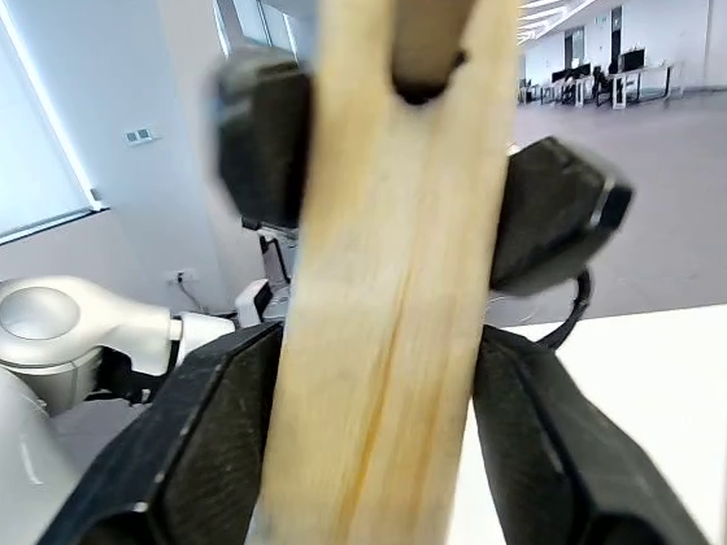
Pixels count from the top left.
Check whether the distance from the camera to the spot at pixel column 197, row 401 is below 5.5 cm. no
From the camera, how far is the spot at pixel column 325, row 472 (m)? 0.081 m
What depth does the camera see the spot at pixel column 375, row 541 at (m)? 0.084 m
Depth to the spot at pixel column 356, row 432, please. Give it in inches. 3.3 in
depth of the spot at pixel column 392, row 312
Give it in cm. 8.2 cm
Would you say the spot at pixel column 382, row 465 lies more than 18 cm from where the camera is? no
